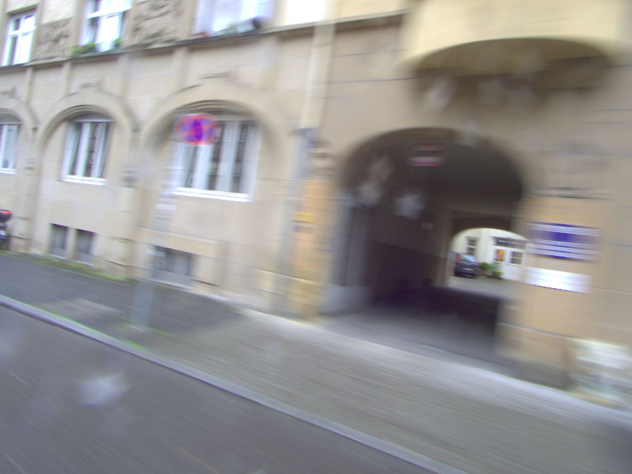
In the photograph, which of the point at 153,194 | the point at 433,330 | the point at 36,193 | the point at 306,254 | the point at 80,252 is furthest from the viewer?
the point at 36,193

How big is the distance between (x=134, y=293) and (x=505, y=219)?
48.5 ft

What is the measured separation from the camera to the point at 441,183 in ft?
39.4

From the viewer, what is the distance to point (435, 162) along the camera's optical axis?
623 cm

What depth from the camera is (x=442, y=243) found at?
53.9 feet

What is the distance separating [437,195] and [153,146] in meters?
9.73

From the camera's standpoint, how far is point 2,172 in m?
12.6

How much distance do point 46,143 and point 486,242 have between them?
999 inches

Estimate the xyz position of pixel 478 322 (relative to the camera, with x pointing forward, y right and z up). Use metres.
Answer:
(8.55, 3.67, -1.86)

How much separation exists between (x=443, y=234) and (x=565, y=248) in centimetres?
1197

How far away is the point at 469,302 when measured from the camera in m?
12.3

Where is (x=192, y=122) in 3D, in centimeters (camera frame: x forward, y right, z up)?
(535, -165, 147)

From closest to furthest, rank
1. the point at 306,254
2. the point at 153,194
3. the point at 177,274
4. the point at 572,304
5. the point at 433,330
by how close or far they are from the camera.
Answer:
the point at 572,304 < the point at 306,254 < the point at 433,330 < the point at 177,274 < the point at 153,194

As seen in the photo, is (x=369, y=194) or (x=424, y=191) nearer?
(x=369, y=194)

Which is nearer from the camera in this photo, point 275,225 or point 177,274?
point 275,225

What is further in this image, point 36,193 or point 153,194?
point 36,193

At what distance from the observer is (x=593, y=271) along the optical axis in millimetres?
4608

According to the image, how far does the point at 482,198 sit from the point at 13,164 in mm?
15176

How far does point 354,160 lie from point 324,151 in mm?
603

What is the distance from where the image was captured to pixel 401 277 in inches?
478

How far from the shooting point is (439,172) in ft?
35.1

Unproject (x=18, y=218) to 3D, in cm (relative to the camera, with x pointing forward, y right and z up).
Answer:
(1143, -837, 49)

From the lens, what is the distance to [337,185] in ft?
22.7
